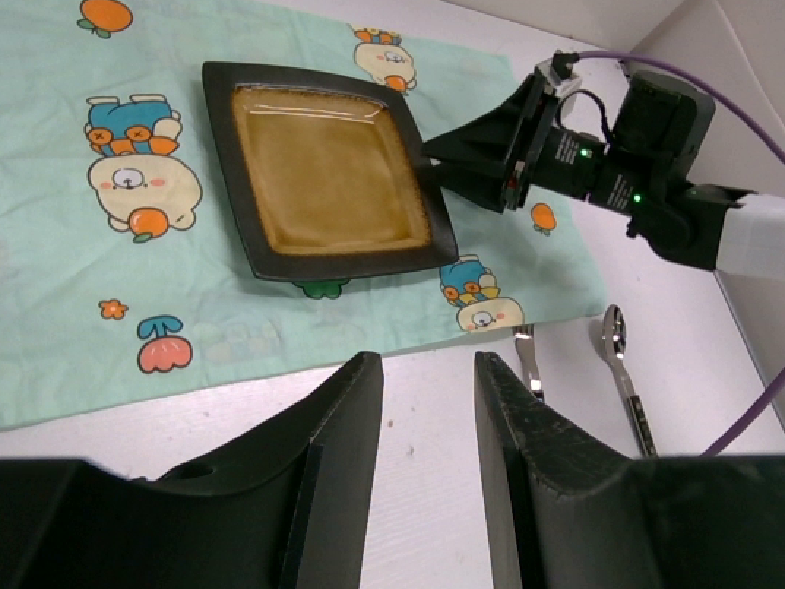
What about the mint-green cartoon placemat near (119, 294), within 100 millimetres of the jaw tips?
no
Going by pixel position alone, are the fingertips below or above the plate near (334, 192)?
below
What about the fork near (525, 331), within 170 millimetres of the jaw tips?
no
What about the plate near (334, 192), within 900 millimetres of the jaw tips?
yes
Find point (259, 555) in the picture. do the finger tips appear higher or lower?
higher
